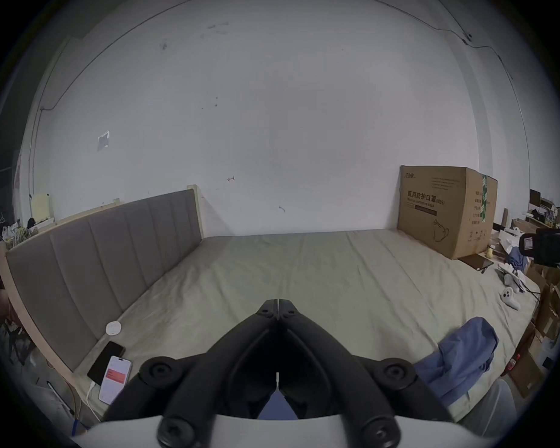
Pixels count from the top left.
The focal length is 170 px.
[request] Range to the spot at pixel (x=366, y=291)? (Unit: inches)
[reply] 20.2 inches.
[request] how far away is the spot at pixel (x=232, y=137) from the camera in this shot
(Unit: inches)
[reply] 40.5 inches.
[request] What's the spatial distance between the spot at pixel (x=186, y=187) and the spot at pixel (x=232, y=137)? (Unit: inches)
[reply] 19.1 inches.
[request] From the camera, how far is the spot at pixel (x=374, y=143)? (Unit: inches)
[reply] 40.5 inches.
